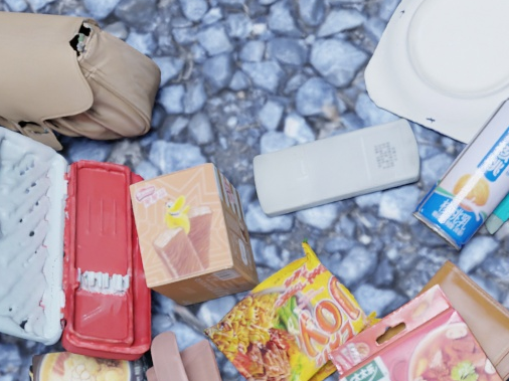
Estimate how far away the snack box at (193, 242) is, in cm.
81.4
